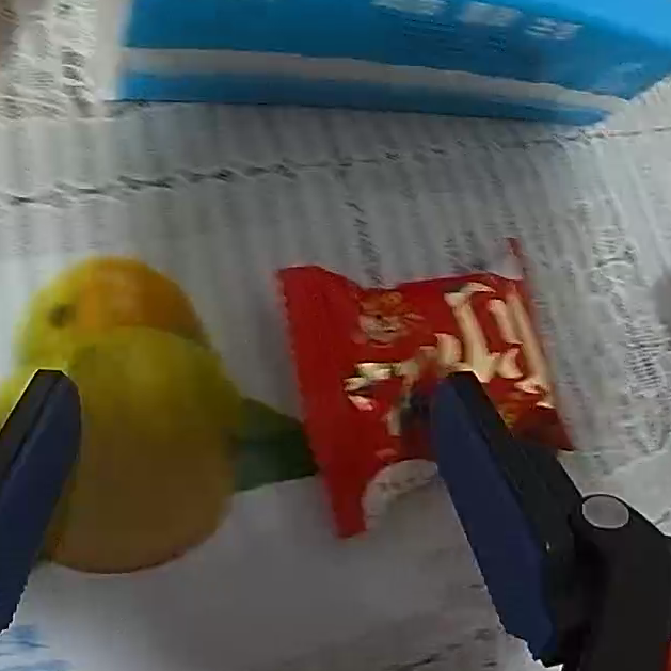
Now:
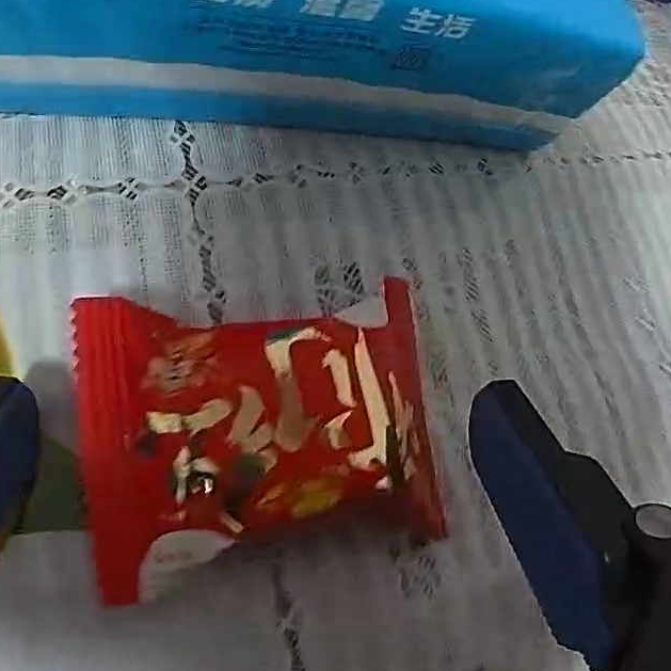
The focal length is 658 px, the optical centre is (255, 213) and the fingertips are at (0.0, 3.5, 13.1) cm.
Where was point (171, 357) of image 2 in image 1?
[372, 314]
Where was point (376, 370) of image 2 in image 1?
[526, 314]
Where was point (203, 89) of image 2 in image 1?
[348, 79]
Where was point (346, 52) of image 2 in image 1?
[475, 50]
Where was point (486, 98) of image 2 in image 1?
[569, 85]
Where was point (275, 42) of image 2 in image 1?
[423, 41]
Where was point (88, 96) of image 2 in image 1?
[244, 85]
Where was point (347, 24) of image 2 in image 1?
[486, 29]
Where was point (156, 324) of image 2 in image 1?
[350, 287]
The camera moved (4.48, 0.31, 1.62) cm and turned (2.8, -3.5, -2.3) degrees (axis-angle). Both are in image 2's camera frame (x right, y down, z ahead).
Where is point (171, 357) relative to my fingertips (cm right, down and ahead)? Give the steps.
Match in image 1: (372, 314)
Lens distortion: small
Corrected for the turn = (372, 314) rotated by (-2.8, 3.5, 2.3) degrees = (410, 354)
Shift in x = 410 − 171 = 239 px
Pixels from centre = 410 − 255 = 155 px
Depth = (focal length × move right − pixels from centre × move ahead) / shift = (658 × 4.48 − 155 × 1.62) / 239 = (2947.84 − 251.1) / 239 = 2696.74 / 239 = 11.3 cm
Right of the camera = (x − centre x) × depth / focal length = (171 − 255) × 11.3 / 658 = -1.4 cm
Down from the camera = (y − centre y) × depth / focal length = (357 − 213) × 11.3 / 658 = 2.5 cm
Offset = (right, down, depth) − fingertips = (-1.4, 2.5, 11.3) − (0.0, 3.5, 13.1) = (-1.4, -1.0, -1.8) cm
Is that point where the fingertips would close? maybe
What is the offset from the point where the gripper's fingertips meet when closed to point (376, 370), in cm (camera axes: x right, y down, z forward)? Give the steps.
Match in image 1: (526, 314)
Lens distortion: too large to triangulate
Estimated depth ≈ 11.3 cm
Right of the camera = (x − centre x) × depth / focal length = (376 − 255) × 11.3 / 658 = 2.1 cm
Down from the camera = (y − centre y) × depth / focal length = (370 − 213) × 11.3 / 658 = 2.7 cm
Offset = (right, down, depth) − fingertips = (2.1, 2.7, 11.3) − (0.0, 3.5, 13.1) = (2.1, -0.8, -1.8) cm
Is that point where the fingertips would close? maybe
